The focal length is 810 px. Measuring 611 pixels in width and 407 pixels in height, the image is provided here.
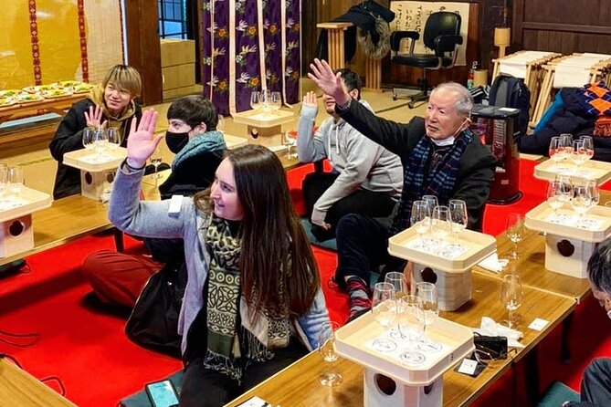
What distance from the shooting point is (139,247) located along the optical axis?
461 cm

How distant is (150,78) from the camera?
8430 millimetres

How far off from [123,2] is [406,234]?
593 cm

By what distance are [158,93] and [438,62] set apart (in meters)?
3.06

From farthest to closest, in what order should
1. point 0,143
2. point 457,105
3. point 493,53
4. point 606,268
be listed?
point 493,53, point 0,143, point 457,105, point 606,268

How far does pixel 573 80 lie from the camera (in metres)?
7.46

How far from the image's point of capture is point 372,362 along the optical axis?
2.05 m

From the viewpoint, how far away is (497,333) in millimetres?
2537

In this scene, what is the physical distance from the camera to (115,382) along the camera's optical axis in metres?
3.22

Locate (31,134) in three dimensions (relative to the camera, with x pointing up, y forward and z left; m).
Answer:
(0.63, 7.35, 2.49)

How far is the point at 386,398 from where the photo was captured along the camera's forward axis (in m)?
2.06

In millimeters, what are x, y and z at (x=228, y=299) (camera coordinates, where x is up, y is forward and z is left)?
(-296, 2492, 236)

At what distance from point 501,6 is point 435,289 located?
23.8 ft

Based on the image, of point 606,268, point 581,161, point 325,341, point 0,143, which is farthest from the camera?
point 0,143

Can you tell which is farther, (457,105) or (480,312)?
(457,105)

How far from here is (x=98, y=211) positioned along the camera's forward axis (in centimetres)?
390

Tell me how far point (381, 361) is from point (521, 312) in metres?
0.89

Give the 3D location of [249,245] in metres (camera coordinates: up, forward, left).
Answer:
(-0.13, 2.42, 0.17)

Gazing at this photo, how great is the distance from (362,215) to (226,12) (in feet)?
15.4

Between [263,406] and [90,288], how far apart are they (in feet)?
7.17

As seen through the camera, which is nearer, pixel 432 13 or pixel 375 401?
pixel 375 401

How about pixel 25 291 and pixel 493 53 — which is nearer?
pixel 25 291

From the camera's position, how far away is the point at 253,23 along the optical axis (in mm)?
8250
